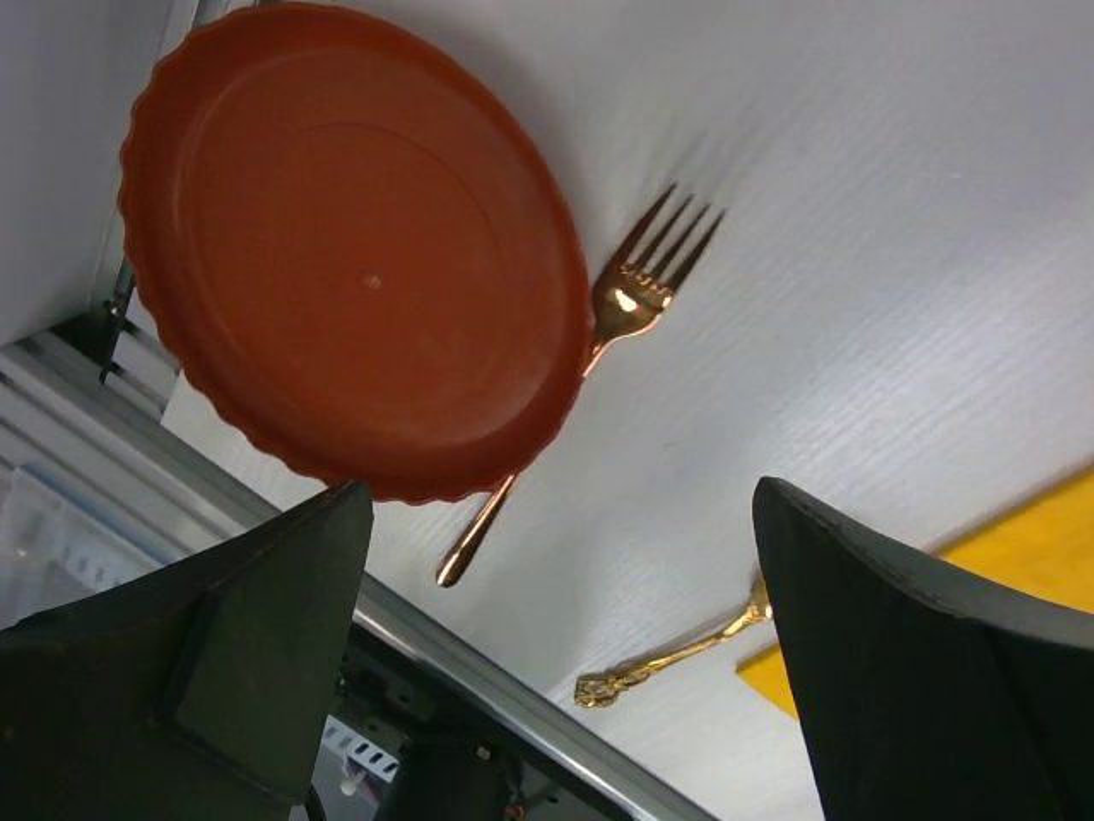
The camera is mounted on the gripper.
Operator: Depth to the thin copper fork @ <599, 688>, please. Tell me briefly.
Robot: 32.2 centimeters from the camera.
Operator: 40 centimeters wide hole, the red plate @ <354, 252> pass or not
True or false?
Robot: true
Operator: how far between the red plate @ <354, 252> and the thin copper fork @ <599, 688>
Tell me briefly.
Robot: Straight line: 22.8 centimeters.
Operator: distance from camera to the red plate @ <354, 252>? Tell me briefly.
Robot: 23.8 centimeters from the camera.
